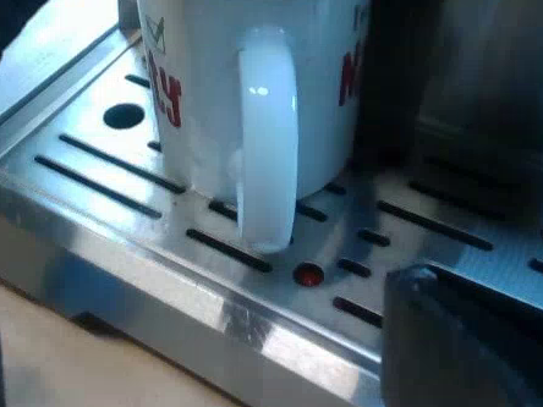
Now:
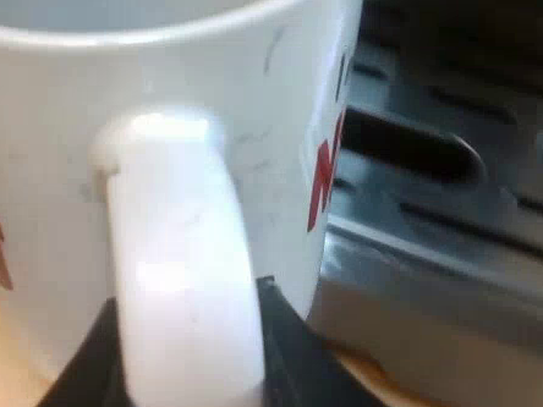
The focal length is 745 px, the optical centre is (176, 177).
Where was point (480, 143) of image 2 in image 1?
out of view
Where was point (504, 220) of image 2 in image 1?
out of view
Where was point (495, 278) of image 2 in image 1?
out of view
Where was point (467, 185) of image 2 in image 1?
out of view
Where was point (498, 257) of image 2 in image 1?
out of view
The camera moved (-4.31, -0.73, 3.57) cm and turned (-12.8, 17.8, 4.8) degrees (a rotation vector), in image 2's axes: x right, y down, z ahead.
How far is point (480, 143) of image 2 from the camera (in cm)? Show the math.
Match in image 1: out of view, so can't triangulate
Depth by eye ~ 23.4 cm
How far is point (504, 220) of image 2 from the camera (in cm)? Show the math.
Match in image 1: out of view, so can't triangulate
Depth by eye ~ 21.9 cm
